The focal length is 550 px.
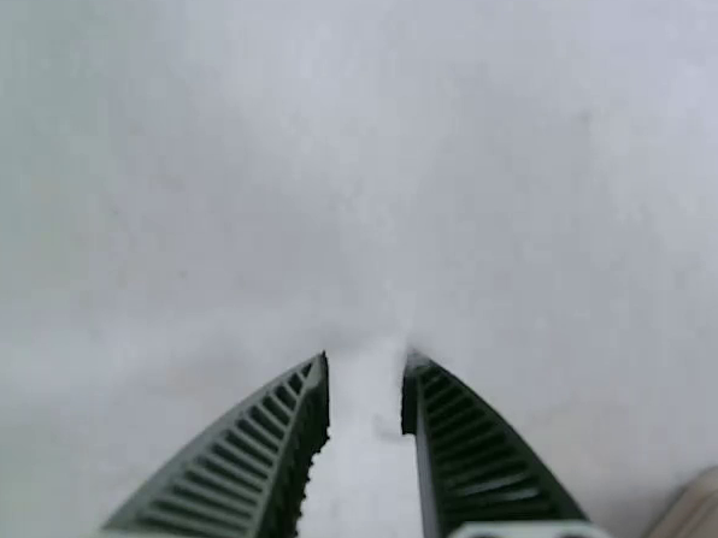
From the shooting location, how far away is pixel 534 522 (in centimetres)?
8.2

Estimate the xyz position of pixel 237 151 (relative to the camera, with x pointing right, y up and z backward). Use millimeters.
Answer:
(-31, 30, -138)

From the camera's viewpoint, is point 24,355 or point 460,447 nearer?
point 460,447

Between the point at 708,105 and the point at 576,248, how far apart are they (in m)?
0.046

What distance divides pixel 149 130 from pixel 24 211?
3.9 cm

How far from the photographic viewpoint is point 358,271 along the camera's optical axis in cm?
14.2

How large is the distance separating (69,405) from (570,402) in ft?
0.436

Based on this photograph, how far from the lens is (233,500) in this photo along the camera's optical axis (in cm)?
8.7

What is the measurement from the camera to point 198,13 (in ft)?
0.436

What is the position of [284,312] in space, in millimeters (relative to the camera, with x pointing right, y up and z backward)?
(-20, -11, -144)

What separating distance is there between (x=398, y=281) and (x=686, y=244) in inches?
2.86

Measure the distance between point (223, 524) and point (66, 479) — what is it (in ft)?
0.299

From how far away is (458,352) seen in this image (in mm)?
144

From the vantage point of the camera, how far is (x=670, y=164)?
5.42 inches

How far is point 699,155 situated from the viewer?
137mm

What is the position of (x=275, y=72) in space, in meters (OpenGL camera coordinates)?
(-0.021, 0.049, -0.135)

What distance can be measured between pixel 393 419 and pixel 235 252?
0.200ft

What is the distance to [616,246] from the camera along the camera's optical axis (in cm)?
14.0

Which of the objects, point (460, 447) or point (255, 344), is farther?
point (255, 344)

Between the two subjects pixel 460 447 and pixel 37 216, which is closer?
pixel 460 447

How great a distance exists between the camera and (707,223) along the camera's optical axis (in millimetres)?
140
